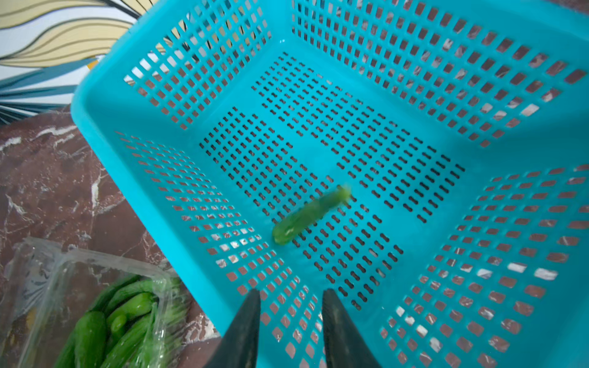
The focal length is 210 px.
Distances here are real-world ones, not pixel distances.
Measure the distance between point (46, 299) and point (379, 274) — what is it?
314 mm

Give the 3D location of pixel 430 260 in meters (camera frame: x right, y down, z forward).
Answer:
(0.126, 0.065, 0.183)

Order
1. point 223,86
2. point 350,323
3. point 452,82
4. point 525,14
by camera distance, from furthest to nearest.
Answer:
point 223,86 > point 452,82 > point 525,14 > point 350,323

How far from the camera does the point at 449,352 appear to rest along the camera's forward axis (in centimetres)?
12.6

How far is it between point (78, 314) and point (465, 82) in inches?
18.05

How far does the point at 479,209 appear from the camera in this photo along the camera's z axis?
177mm

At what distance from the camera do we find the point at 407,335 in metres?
0.153

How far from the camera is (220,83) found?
263 millimetres

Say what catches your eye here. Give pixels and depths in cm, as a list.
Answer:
- teal basket (95, 127): 16.7 cm

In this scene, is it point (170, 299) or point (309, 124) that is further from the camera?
point (309, 124)

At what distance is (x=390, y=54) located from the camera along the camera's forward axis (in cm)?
20.9

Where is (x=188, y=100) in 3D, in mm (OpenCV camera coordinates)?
(-121, -91, 249)

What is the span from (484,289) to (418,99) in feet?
0.527

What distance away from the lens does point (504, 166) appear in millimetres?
181

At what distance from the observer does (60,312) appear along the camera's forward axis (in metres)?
0.247

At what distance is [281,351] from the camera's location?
110mm

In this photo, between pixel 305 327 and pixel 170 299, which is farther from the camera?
pixel 170 299

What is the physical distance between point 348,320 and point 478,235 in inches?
6.11
